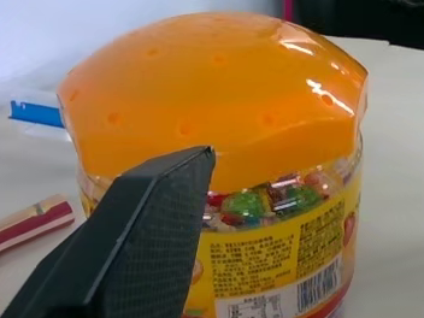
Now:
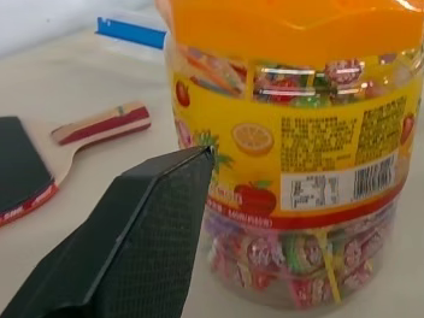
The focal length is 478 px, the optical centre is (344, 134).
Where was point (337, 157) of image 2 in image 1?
[276, 274]
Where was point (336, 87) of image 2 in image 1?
[268, 203]
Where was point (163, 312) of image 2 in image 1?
on the gripper
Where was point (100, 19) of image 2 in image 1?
[14, 103]
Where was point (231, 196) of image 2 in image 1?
out of view
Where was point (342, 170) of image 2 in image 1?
[283, 286]
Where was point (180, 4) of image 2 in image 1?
[87, 130]
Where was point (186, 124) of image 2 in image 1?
hidden
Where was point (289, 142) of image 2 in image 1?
[221, 268]
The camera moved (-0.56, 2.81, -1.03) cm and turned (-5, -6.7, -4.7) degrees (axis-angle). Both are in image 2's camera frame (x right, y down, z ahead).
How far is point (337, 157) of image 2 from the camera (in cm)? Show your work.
In image 1: (276, 274)
Lens distortion: small
Corrected for the turn = (276, 274) rotated by (5, 6.7, 4.7) degrees = (324, 225)
Shift in y = 225 - 157 = 68 px
Pixels from centre = 225 - 134 = 91 px
Depth = (focal length * move down - pixels from centre * move ahead) / shift = (478 * 2.81 - 91 * (-1.03)) / 68 = (1343.18 - (-93.73)) / 68 = 1436.91 / 68 = 21.1 cm
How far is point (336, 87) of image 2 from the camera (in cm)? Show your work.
In image 1: (268, 203)
Lens distortion: small
Corrected for the turn = (268, 203) rotated by (5, 6.7, 4.7) degrees = (321, 156)
Shift in y = 156 - 87 = 69 px
Pixels from centre = 156 - 134 = 22 px
Depth = (focal length * move down - pixels from centre * move ahead) / shift = (478 * 2.81 - 22 * (-1.03)) / 69 = (1343.18 - (-22.66)) / 69 = 1365.84 / 69 = 19.8 cm
